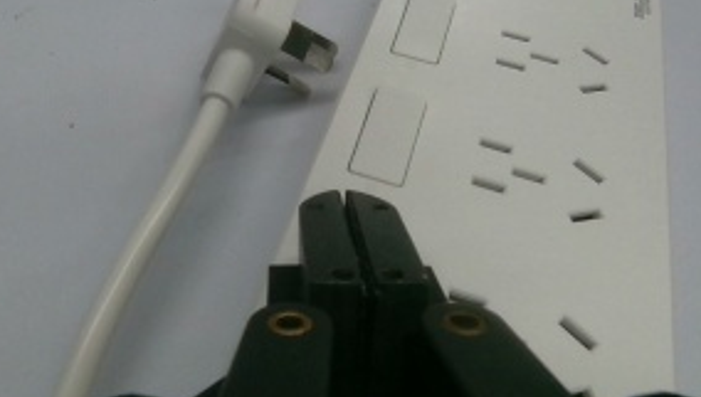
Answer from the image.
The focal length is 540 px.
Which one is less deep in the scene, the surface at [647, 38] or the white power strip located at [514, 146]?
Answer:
white power strip located at [514, 146]
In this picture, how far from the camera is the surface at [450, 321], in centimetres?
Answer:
7.4
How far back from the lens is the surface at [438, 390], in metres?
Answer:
0.067
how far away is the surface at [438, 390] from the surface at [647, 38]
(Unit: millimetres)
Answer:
151
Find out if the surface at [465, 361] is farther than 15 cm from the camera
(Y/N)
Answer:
N
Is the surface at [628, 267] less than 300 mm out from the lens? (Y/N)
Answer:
Y
